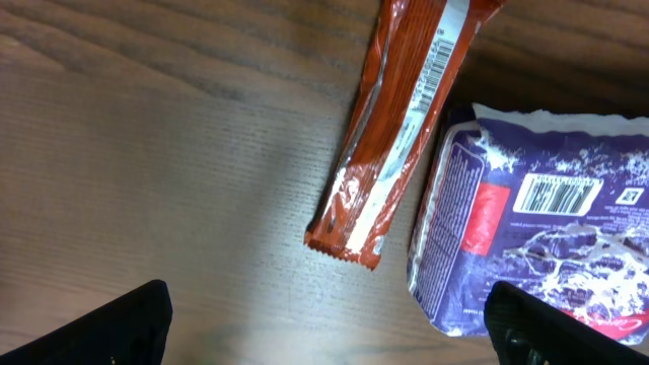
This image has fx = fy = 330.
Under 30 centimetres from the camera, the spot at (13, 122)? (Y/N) Y
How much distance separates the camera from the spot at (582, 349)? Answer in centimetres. 6.1 centimetres, roughly.
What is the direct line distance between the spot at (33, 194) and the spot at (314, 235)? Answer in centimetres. The distance is about 19.2 centimetres.
